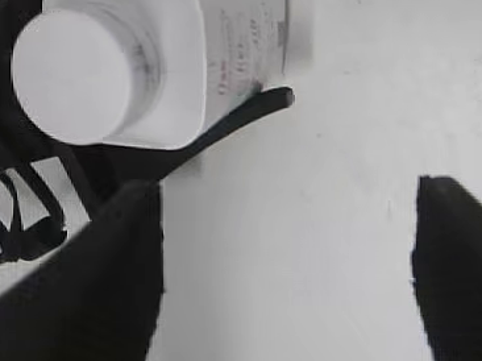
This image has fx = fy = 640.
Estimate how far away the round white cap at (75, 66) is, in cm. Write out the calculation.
Real span ≈ 3.7 cm
Edges: (38, 17), (121, 128)
Apparent span = √((121 − 38)² + (128 − 17)²) = 139 px
Depth = focal length × real span / apparent span = 640 × 3.7 / 139 = 17.0 cm
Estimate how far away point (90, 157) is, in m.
0.244
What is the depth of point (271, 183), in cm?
31.4
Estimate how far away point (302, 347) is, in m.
0.336
